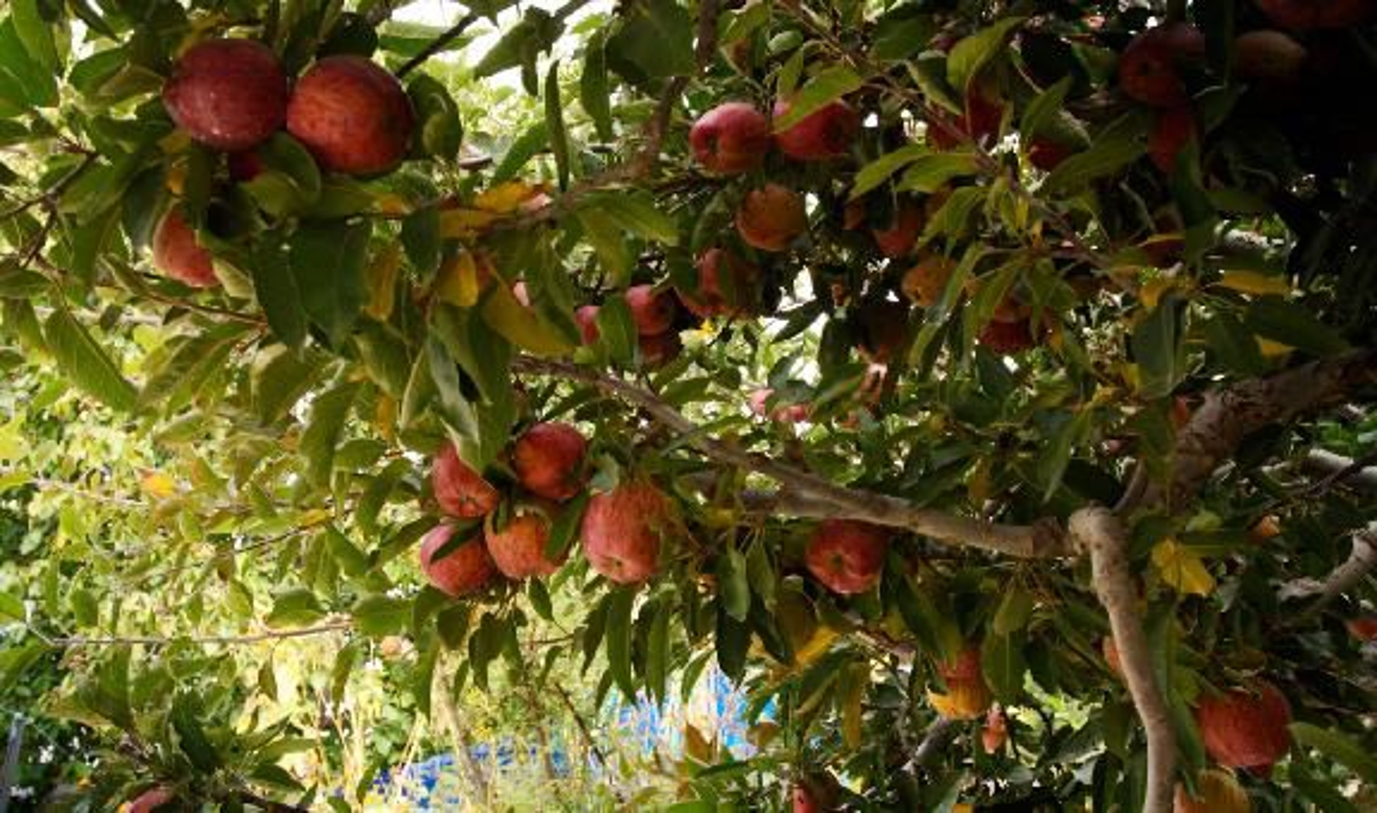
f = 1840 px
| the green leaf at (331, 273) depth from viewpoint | 1.126 meters |
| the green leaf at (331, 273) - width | 0.042 meters |
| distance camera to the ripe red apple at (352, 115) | 1.163 meters |
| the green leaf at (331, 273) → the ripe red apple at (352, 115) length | 0.109 meters |
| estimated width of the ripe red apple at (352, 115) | 0.071 meters |
